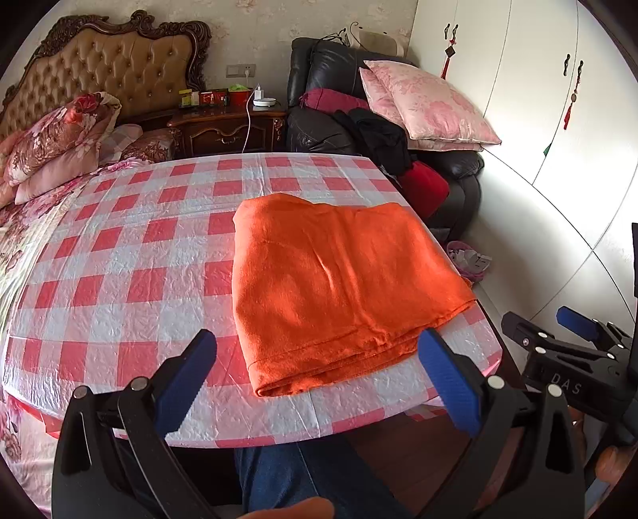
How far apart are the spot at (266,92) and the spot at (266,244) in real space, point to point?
It's about 125.4 cm.
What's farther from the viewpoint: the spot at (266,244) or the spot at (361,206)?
My answer is the spot at (361,206).
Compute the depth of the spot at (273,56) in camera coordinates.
95.6 cm or so.
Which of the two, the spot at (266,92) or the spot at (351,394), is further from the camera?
The spot at (266,92) is the farther one.
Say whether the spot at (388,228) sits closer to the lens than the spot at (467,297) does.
No.
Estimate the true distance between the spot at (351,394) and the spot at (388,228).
Around 23.0 cm.
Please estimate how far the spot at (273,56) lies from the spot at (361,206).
Around 119.2 cm.
